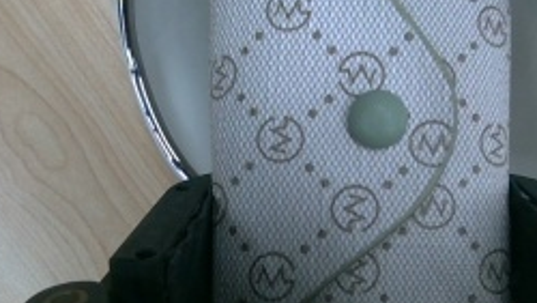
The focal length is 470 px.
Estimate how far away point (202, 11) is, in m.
0.138
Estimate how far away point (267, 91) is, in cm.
8.4
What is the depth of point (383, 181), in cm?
8.4
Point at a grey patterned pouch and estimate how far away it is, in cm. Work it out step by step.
Position in the image: (359, 134)
Opposite edges: (213, 141), (505, 141)
Span in pixels = 505 − 213 = 292 px
True span ≈ 5.4 cm
Depth = focal length × true span ÷ span in pixels = 470 × 5.4 ÷ 292 = 8.7 cm
